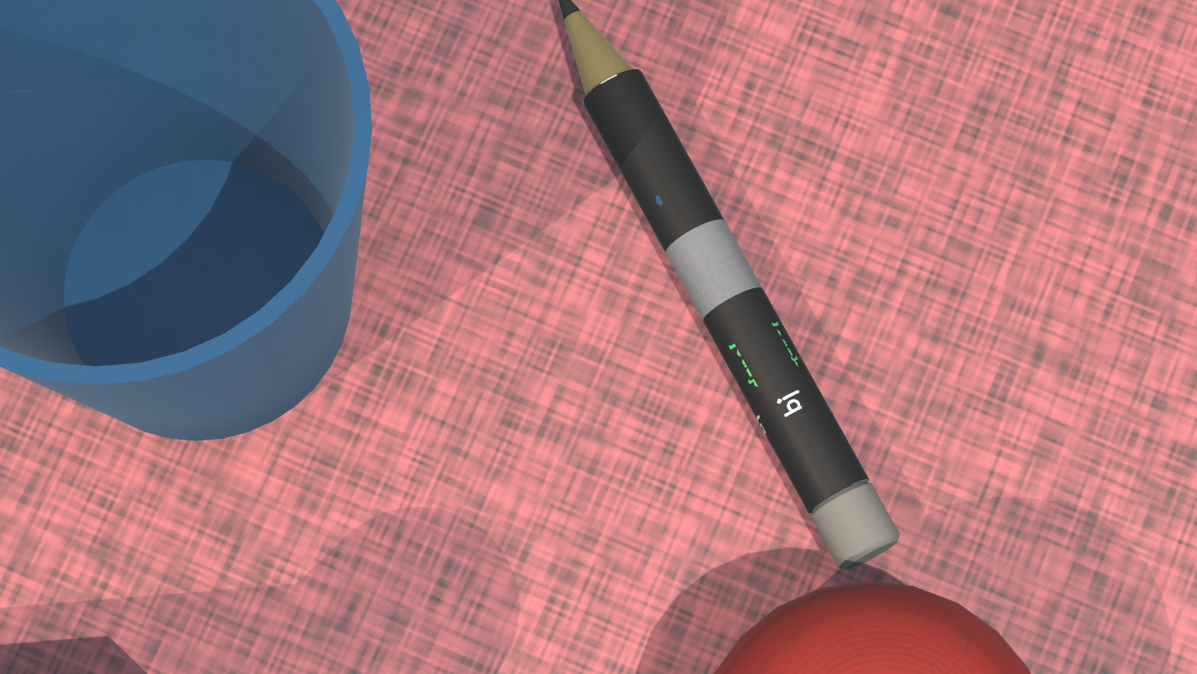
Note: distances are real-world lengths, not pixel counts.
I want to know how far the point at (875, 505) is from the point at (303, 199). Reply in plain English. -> I'd say 0.129 m.
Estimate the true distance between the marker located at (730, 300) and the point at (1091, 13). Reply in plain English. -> Straight line: 0.100 m.
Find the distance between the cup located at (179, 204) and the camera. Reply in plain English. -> Roughly 0.516 m.
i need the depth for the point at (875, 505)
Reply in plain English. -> Close to 0.492 m.
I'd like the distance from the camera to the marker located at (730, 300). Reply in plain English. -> It's about 0.501 m away.
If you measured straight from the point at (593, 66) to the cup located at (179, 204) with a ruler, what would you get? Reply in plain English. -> Straight line: 0.087 m.
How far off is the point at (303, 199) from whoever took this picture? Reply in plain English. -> Depth: 0.515 m.
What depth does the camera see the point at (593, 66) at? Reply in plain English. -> The camera is 0.516 m from the point at (593, 66).
